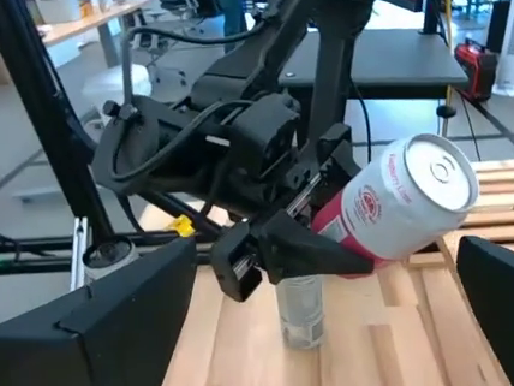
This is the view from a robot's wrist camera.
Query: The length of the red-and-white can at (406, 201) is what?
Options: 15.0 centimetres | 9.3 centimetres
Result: 9.3 centimetres
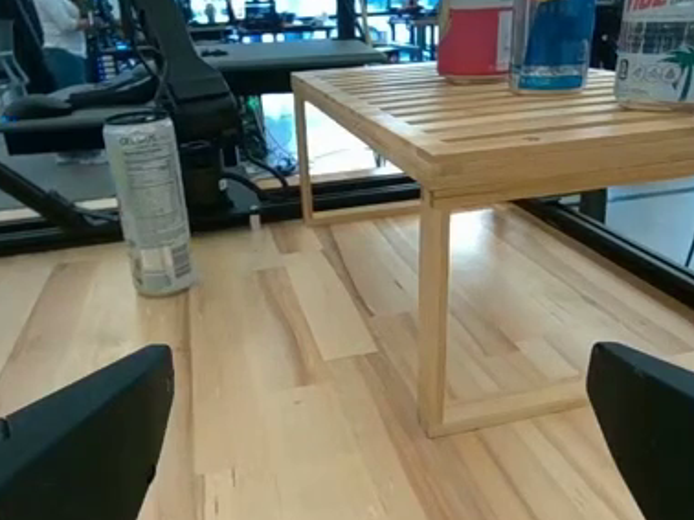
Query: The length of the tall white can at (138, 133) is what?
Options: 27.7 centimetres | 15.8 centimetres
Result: 15.8 centimetres
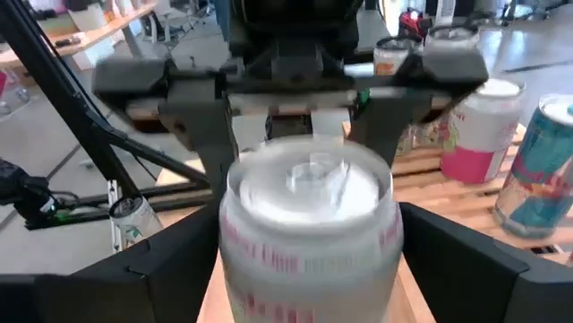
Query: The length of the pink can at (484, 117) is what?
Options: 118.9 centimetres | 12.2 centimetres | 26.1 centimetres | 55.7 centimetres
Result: 12.2 centimetres
